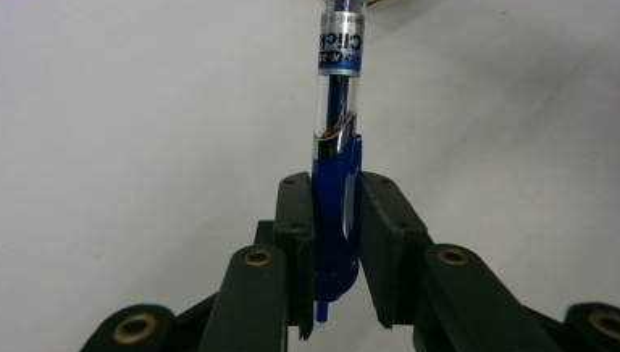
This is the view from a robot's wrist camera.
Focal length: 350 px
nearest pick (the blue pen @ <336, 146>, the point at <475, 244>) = blue pen @ <336, 146>
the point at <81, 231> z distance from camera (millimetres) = 162
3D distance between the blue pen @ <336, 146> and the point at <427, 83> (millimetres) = 179
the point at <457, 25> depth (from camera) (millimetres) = 281
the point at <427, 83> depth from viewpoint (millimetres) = 238
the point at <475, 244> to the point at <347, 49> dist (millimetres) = 133
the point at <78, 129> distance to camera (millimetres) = 197
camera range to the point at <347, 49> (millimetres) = 79
